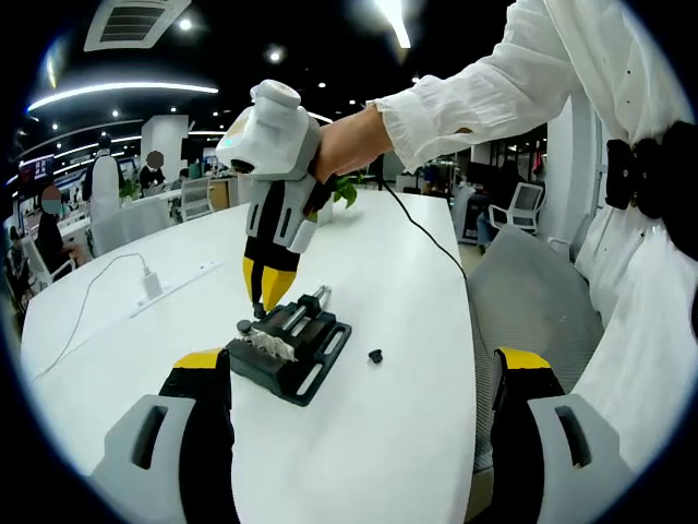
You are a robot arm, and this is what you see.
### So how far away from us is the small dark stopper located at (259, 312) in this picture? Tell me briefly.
The small dark stopper located at (259, 312) has a depth from the camera of 8.5 inches.

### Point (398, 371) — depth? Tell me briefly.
Along the camera's viewing axis, point (398, 371) is 10.3 inches out.

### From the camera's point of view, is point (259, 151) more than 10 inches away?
no

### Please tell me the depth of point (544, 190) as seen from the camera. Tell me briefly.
Point (544, 190) is at a depth of 79.5 inches.

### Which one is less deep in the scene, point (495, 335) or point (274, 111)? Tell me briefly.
Point (495, 335) and point (274, 111) differ in depth, and the closer of them is point (274, 111).

